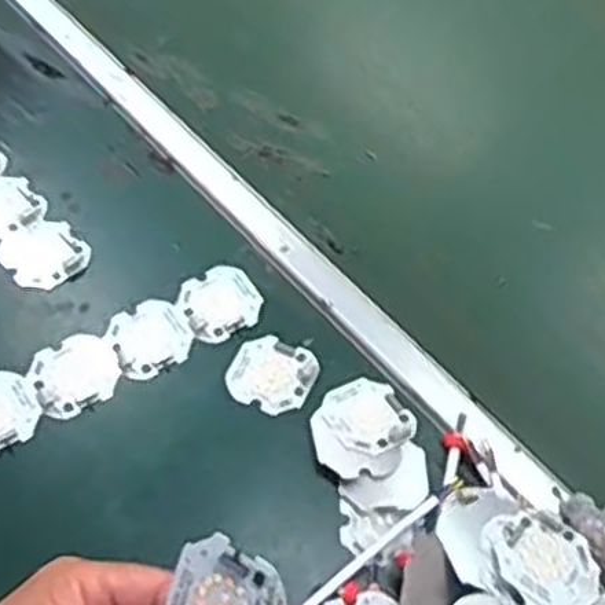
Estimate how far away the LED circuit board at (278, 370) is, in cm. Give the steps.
Endpoints: (232, 359), (310, 391)
Actual size ≈ 4.9 cm
Apparent size = sqrt((310 - 232)^2 + (391 - 359)^2) = 84 px
Focal length ≈ 920 px
Depth = focal length * actual size / apparent size = 920 * 4.9 / 84 = 53.7 cm
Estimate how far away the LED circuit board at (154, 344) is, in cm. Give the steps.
Endpoints: (117, 355), (186, 319)
Actual size ≈ 4.6 cm
Apparent size = sqrt((186 - 117)^2 + (355 - 319)^2) = 78 px
Depth = focal length * actual size / apparent size = 920 * 4.6 / 78 = 54.3 cm
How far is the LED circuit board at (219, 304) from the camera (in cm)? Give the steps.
Endpoints: (187, 321), (255, 285)
Actual size ≈ 4.7 cm
Apparent size = sqrt((255 - 187)^2 + (321 - 285)^2) = 77 px
Depth = focal length * actual size / apparent size = 920 * 4.7 / 77 = 56.2 cm
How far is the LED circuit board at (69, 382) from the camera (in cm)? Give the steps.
Endpoints: (36, 394), (117, 355)
Actual size ≈ 5.1 cm
Apparent size = sqrt((117 - 36)^2 + (394 - 355)^2) = 90 px
Depth = focal length * actual size / apparent size = 920 * 5.1 / 90 = 52.1 cm
